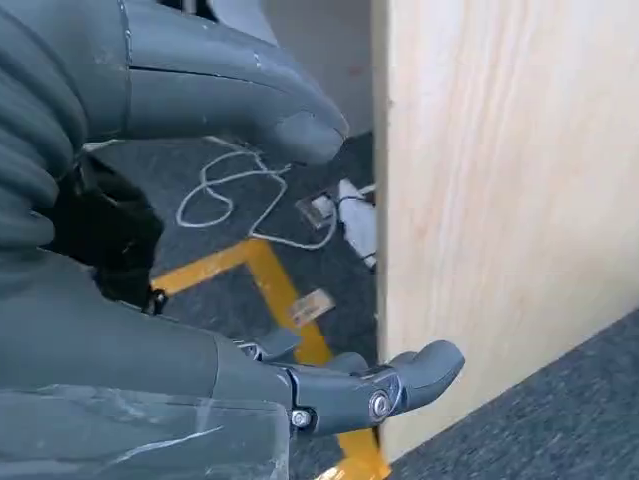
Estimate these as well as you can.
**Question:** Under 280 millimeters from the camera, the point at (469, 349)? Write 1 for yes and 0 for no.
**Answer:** 0

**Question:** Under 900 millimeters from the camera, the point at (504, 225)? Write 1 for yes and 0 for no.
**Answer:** 1

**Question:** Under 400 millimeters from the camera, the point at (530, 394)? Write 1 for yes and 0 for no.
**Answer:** 0

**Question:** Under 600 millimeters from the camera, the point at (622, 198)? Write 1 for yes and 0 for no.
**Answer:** 1

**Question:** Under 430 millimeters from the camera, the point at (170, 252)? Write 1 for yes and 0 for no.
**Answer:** 0

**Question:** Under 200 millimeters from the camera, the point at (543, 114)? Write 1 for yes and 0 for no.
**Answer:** 0

